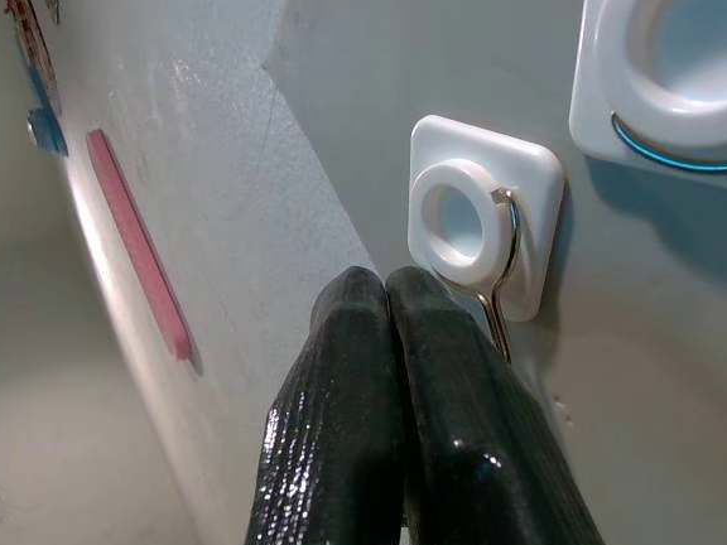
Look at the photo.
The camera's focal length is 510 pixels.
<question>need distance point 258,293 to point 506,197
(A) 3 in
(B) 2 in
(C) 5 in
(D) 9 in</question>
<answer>D</answer>
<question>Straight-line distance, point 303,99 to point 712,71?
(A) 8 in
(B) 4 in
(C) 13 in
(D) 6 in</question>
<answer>D</answer>
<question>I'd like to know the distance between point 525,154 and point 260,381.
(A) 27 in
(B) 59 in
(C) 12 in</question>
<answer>C</answer>
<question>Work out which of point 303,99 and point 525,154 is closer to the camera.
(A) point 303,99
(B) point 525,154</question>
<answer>B</answer>
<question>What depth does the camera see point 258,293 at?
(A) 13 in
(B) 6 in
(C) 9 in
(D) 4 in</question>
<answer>A</answer>
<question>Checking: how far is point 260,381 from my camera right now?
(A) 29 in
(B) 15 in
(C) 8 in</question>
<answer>B</answer>
